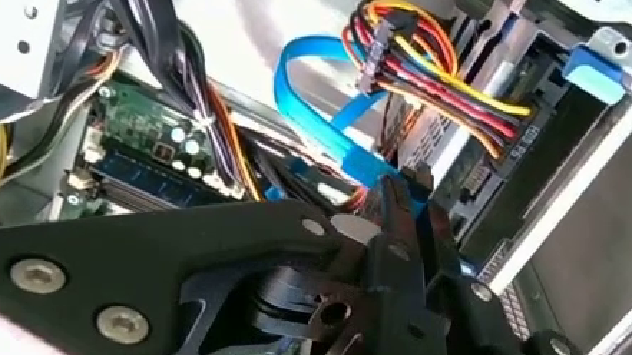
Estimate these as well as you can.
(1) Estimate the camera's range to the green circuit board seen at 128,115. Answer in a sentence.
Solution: Relative to the camera, the green circuit board seen at 128,115 sits at a depth of 311 millimeters.
